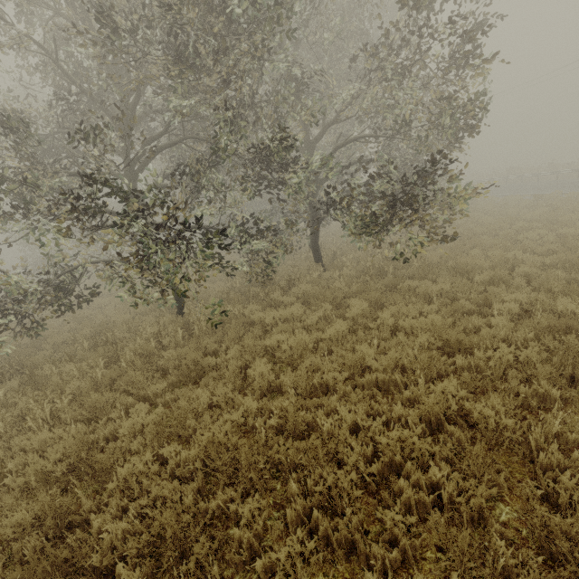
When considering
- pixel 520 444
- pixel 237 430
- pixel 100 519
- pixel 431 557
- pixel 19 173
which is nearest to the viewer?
pixel 431 557

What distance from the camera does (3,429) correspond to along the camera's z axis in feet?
18.6

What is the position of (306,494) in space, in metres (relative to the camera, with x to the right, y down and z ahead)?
(0.21, 2.52, 3.56)

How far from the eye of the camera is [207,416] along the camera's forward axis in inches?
194

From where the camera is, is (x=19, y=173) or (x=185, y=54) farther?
(x=19, y=173)

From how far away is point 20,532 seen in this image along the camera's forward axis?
12.1ft

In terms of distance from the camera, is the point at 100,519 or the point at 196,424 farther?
the point at 196,424

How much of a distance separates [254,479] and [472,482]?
2584 mm

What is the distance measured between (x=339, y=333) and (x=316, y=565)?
4.24m

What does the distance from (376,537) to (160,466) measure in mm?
3024

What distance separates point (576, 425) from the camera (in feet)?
12.4

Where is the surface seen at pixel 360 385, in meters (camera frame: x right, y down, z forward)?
(1.28, 1.74, 5.23)

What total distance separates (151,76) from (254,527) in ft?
24.9

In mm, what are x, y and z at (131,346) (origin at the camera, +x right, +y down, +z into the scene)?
(-4486, 1607, 8227)

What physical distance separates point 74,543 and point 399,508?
3886 mm

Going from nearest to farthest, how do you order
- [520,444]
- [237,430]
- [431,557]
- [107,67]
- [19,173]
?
[431,557] → [520,444] → [237,430] → [19,173] → [107,67]

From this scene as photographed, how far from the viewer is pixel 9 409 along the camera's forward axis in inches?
257

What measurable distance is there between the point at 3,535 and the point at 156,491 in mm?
2190

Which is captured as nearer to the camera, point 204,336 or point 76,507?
point 76,507

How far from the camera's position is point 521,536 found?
2.91 m

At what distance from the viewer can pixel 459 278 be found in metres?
8.57

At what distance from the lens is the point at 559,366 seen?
4.70m

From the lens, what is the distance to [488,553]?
2.72 metres
